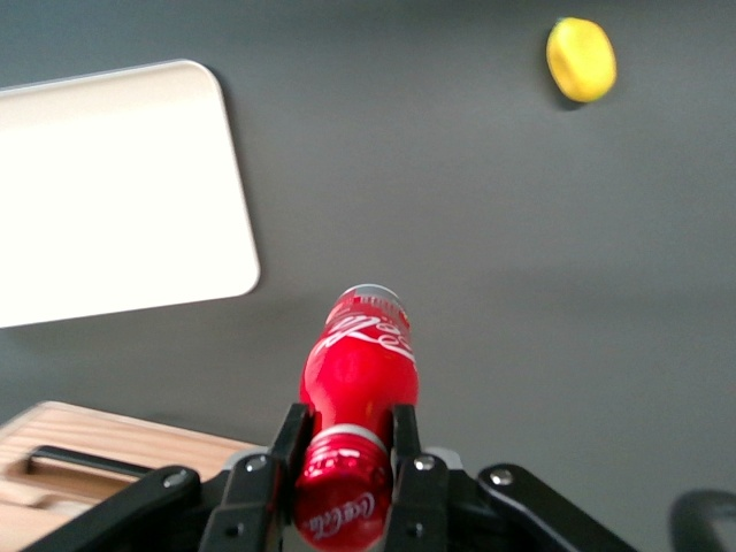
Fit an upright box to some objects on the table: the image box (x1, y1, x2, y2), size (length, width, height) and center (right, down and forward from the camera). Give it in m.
yellow lemon: [546, 17, 616, 102]; [0.085, 0.060, 0.029]; [0.220, -0.226, 0.456] m

